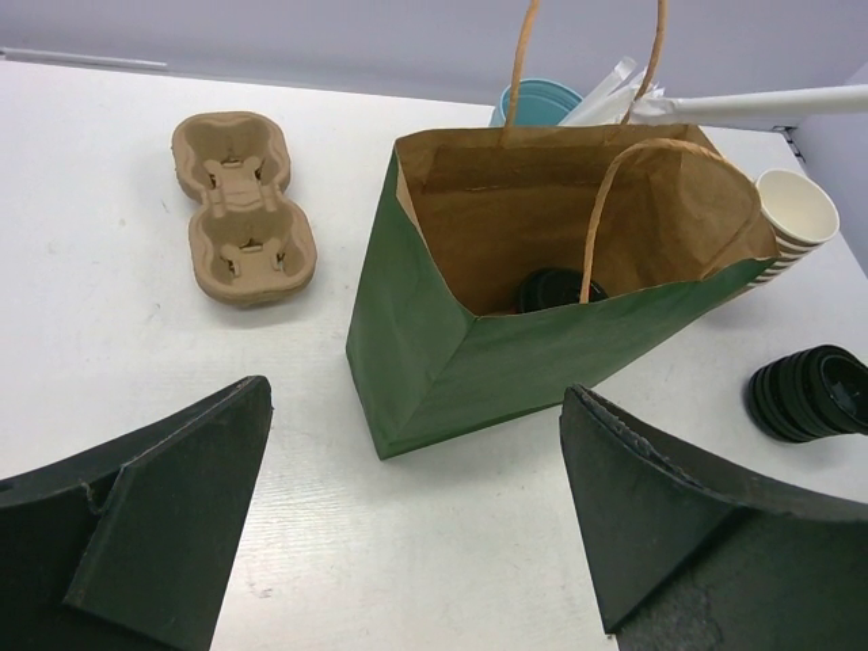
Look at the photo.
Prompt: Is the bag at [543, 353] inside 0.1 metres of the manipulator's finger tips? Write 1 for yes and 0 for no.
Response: 0

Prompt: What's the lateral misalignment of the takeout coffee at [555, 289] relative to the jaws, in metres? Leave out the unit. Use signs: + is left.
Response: -0.103

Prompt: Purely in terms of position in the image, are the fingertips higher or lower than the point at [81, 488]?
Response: higher

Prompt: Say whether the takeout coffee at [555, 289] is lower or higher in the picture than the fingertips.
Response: higher

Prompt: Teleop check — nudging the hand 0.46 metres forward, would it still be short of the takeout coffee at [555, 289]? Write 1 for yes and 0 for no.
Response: 0

